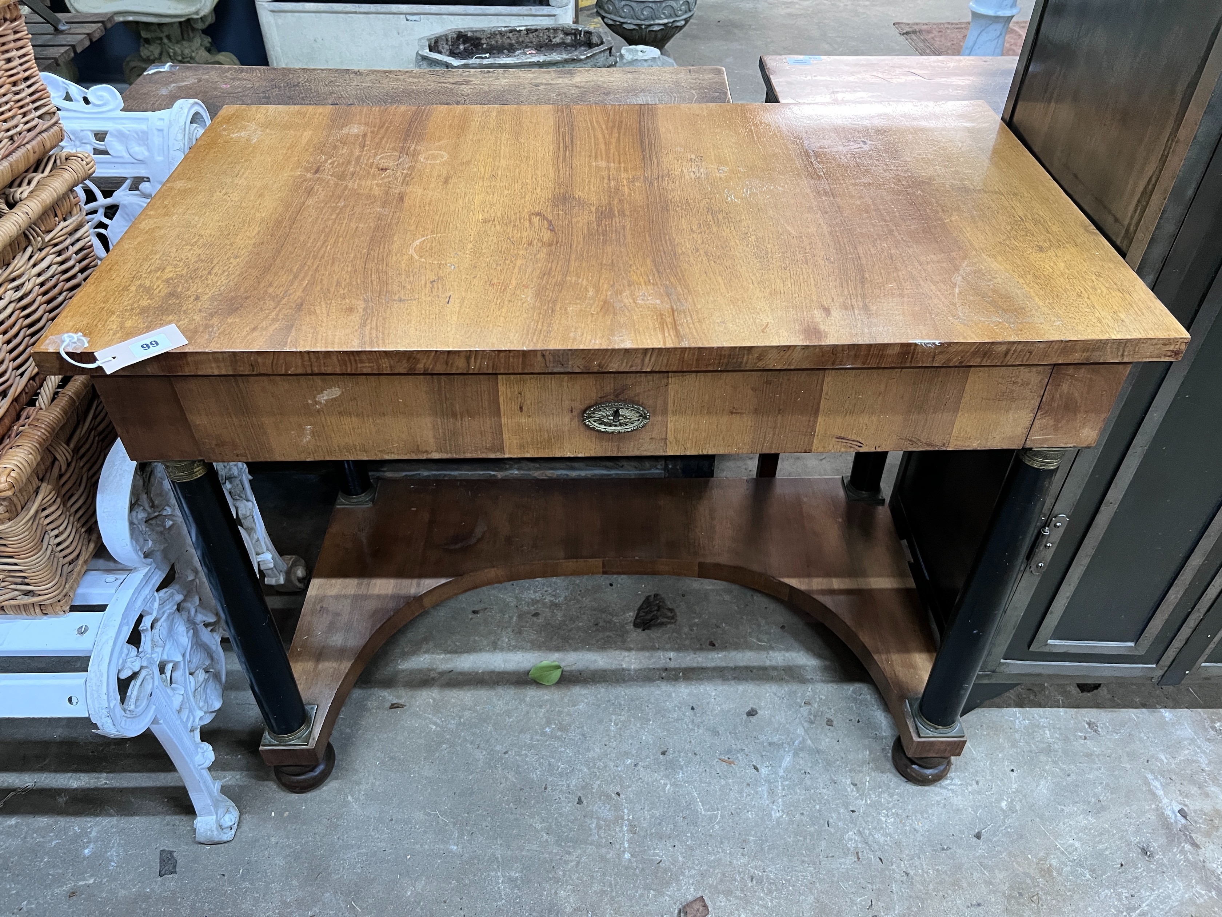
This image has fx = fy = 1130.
Estimate the distance that separates the lower shelf at (x=607, y=542) and the white string tag at (x=133, y=349). Answer: Approximately 34.7 inches.
The white string tag at (x=133, y=349): less than 70 inches from camera? Answer: Yes.
I'd like to know the distance between the table top at (x=611, y=248) and the single drawer at (x=572, y=394). Answer: Approximately 6.3 inches.
Camera-to-single drawer range? Answer: Approximately 40.5 inches.
